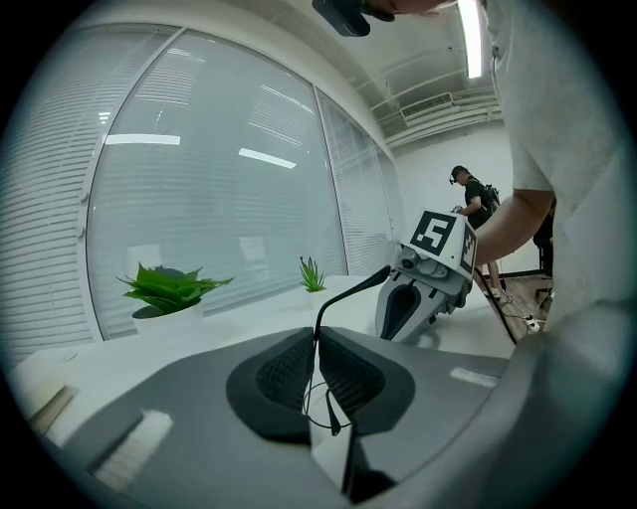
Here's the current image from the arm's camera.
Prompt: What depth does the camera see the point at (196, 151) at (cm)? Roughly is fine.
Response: 37 centimetres

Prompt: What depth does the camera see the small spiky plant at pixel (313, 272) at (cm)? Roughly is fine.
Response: 37 centimetres

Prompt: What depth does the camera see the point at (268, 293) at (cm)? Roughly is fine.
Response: 54 centimetres

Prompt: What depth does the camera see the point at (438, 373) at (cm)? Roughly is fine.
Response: 4 centimetres

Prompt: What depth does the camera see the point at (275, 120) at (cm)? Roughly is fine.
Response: 60 centimetres

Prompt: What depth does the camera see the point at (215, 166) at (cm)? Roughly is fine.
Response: 42 centimetres

